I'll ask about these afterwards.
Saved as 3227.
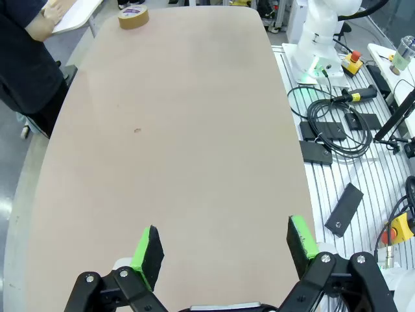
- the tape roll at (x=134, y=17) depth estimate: 70.5 centimetres
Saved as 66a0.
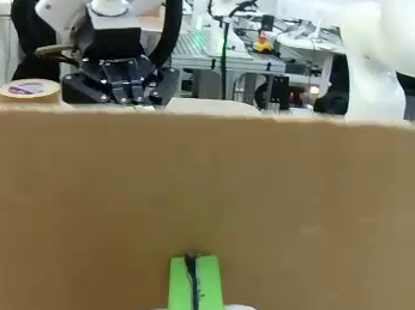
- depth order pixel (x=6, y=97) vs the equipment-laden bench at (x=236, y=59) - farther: the equipment-laden bench at (x=236, y=59)
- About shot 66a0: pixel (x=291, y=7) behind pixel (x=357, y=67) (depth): 196.5 centimetres
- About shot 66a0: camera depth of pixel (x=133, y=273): 15.2 centimetres
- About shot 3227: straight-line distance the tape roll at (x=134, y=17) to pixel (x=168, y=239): 73.8 centimetres
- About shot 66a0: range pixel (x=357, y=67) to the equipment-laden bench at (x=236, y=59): 144.6 centimetres
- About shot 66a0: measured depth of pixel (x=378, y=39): 70.9 centimetres
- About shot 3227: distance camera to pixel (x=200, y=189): 45.2 centimetres
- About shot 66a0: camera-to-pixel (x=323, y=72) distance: 225.2 centimetres
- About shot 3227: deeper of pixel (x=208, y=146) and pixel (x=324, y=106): pixel (x=324, y=106)
